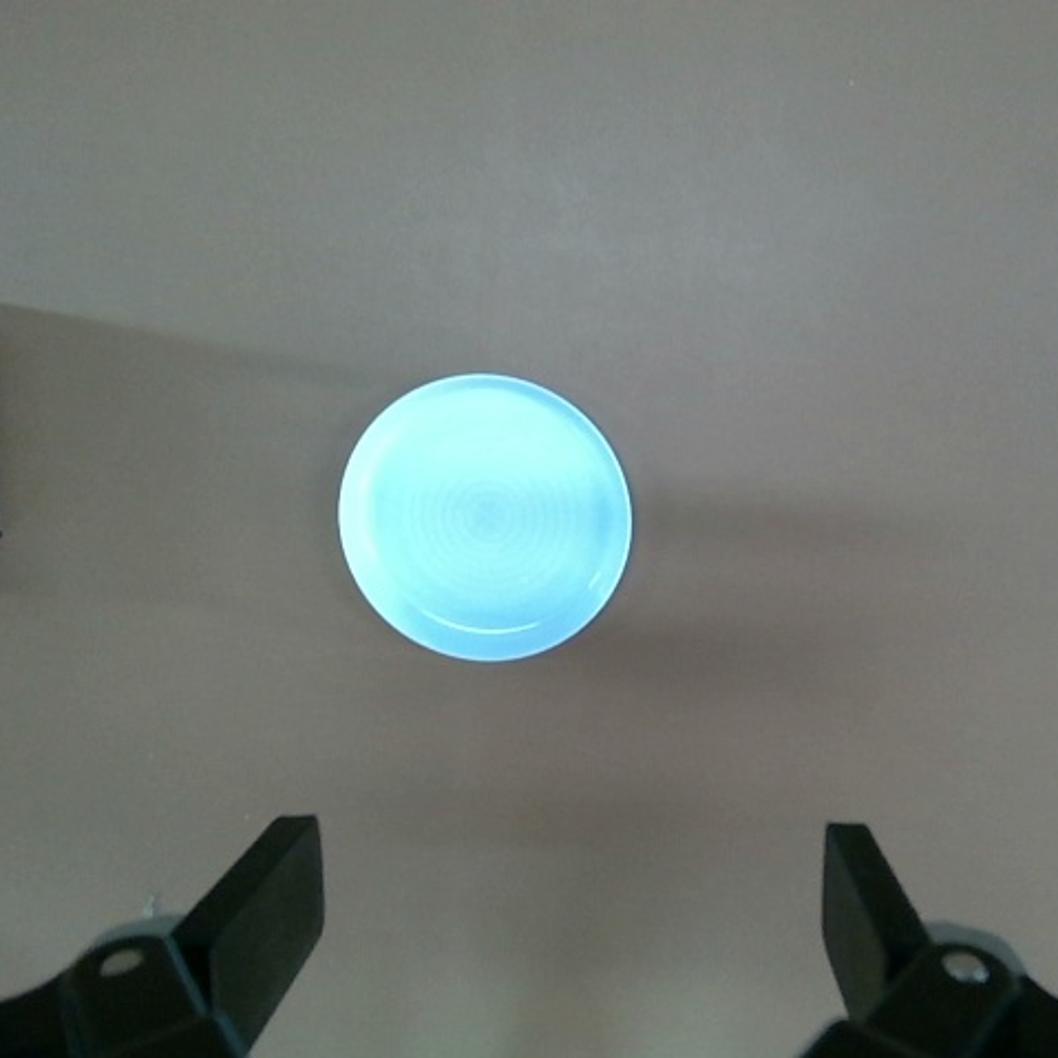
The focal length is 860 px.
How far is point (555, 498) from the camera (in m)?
0.56
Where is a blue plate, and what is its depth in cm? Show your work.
Position in the image: (487, 502)
Edge pixels: (339, 517), (630, 517)
Apparent size = 630 - 339 = 291 px
True size: about 18.7 cm
Distance from the camera = focal length * true size / apparent size = 860 * 18.7 / 291 = 55.3 cm
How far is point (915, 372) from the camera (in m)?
0.54
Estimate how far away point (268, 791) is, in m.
0.60
